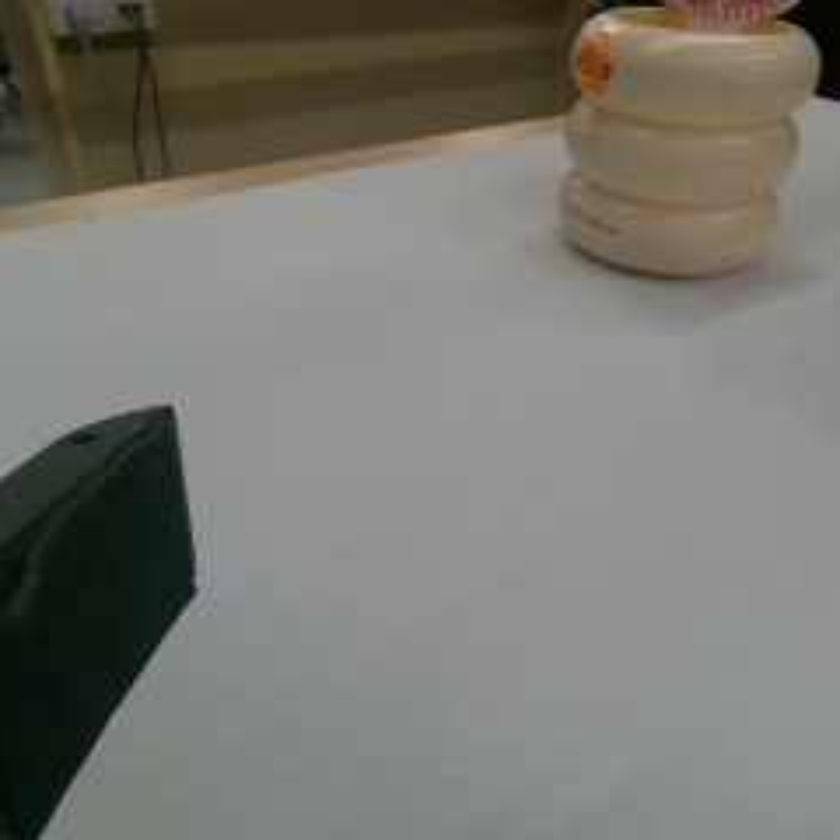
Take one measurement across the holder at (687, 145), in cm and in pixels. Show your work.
Real size ≈ 9.7 cm
Edge pixels: (564, 128), (794, 151)
Size in pixels = √((794 − 564)² + (151 − 128)²) = 231 px
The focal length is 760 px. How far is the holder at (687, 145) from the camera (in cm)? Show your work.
Distance = focal length × real size ÷ size in pixels = 760 × 9.7 ÷ 231 = 31.9 cm
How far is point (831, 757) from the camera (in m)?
0.153
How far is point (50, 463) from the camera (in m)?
0.073
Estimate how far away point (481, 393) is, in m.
0.259
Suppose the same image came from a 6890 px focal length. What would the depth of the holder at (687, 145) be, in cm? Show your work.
Distance = focal length × real size ÷ size in pixels = 6890 × 9.7 ÷ 231 = 289.3 cm
